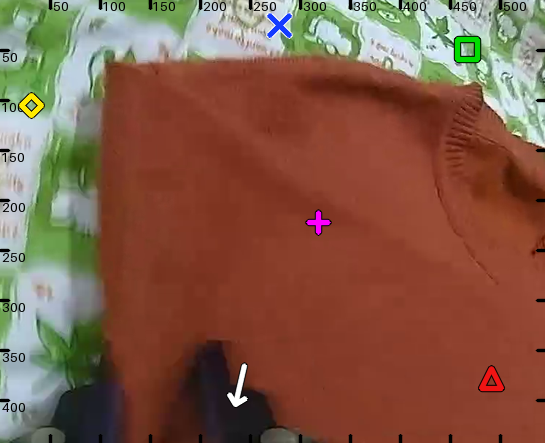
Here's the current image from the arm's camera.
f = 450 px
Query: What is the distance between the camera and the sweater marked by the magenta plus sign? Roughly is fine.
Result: Roughly 6in
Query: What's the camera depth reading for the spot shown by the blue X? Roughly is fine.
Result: Roughly 7in
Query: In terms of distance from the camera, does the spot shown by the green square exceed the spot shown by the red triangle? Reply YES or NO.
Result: YES
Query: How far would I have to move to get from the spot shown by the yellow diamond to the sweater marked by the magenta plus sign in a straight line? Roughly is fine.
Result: Roughly 4in
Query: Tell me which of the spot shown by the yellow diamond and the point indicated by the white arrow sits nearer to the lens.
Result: The point indicated by the white arrow
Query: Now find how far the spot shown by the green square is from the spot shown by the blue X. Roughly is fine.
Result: Roughly 6in
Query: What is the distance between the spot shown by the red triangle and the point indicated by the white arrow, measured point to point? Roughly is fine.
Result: Roughly 6in
